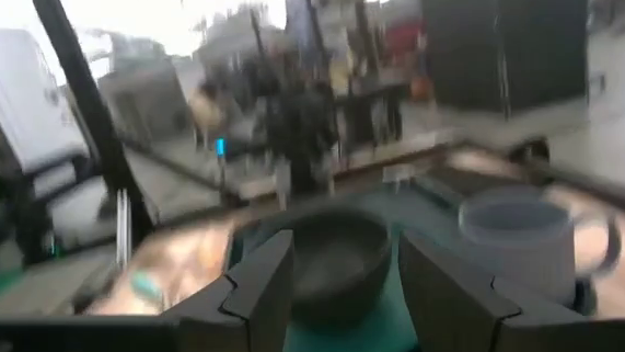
Operator: Give the depth of pixel (439, 3) relative to the camera. I need it in feet. Answer in JSON.
Robot: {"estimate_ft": 13.5}
Operator: Pixel (29, 83) is how far from the camera in feet? Answer in JSON.
Robot: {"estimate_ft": 11.5}
Operator: Is pixel (436, 272) nearer than 0.4 ft to the camera or not? Answer in JSON.
Robot: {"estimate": true}
Operator: Of pixel (417, 206) and pixel (30, 106), which sits deeper in the scene? Answer in JSON.
Robot: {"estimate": "pixel (30, 106)"}
Operator: I want to know how far pixel (447, 40) is from the camera. I need it in feet. Answer in JSON.
Robot: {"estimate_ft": 13.8}
Operator: Camera-to-pixel (600, 13) range in feet? Answer in JSON.
Robot: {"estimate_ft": 13.3}
